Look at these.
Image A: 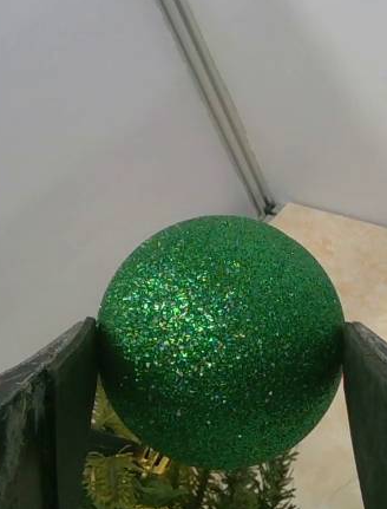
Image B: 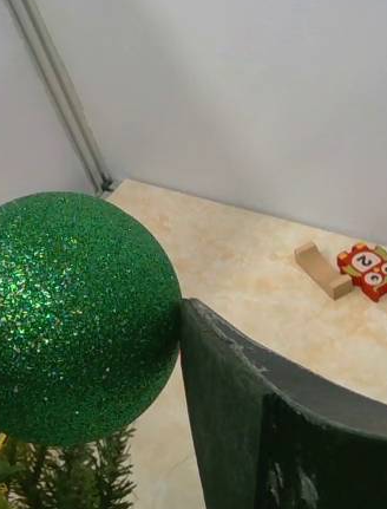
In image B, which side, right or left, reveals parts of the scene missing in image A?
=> right
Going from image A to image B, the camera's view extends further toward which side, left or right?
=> right
